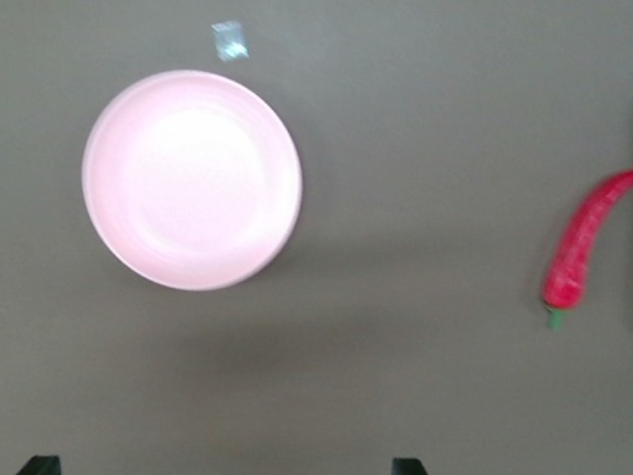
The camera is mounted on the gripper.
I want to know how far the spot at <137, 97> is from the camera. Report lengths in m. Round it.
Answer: The z-distance from the camera to the spot at <137, 97> is 0.49 meters.
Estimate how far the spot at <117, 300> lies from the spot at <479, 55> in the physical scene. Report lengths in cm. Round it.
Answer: The distance of the spot at <479, 55> from the spot at <117, 300> is about 41 centimeters.
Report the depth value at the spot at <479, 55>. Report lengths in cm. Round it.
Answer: The spot at <479, 55> sits 52 centimeters from the camera.
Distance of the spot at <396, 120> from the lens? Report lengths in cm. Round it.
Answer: The z-distance from the camera to the spot at <396, 120> is 53 centimeters.
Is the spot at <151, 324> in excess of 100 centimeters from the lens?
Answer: no
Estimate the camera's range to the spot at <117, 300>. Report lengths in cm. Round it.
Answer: The spot at <117, 300> lies at roughly 54 centimeters from the camera.
